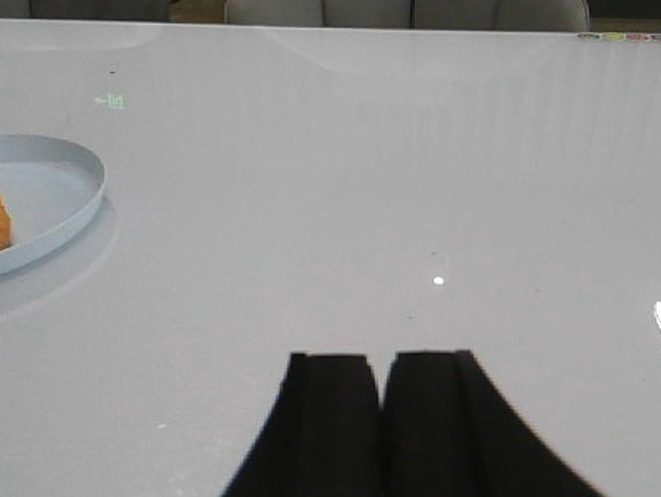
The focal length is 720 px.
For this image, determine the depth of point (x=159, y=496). ~30.4 centimetres.
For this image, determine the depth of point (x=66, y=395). ~35.3 centimetres.
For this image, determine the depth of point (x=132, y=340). ~38.5 centimetres.
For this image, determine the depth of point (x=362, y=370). ~10.5 centimetres.
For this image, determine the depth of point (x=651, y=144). ~57.7 centimetres.
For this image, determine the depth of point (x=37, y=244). ~44.2 centimetres.
